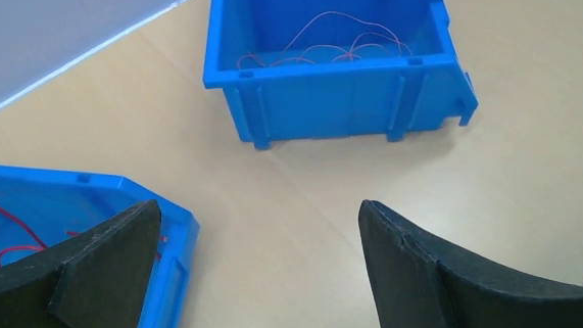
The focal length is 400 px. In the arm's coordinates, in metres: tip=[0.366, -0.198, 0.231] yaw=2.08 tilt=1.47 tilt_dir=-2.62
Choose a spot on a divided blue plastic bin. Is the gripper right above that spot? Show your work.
Divided blue plastic bin: at (323, 107)
Spot straight below the gripper: (298, 326)
Error right in the picture ≈ 0.033 m
Error up in the picture ≈ 0.175 m
Picture right, in the arm's axes = (cos(yaw), sin(yaw)) = (cos(2.08), sin(2.08)) = (-0.487, 0.873)
Picture up, in the arm's axes = (-sin(yaw), cos(yaw)) = (-0.873, -0.487)
Move = error right × picture right + error up × picture up = 0.033 × (-0.487, 0.873) + 0.175 × (-0.873, -0.487) = (-0.169, -0.056) m
Goal = tip + move = (0.366, -0.198) + (-0.169, -0.056) = (0.197, -0.254) m
Distance to move = √((-0.169)² + (-0.056)²) = 0.178 m
Lined up (within 0.02 m)? 0.178 ≥ 0.02, so no
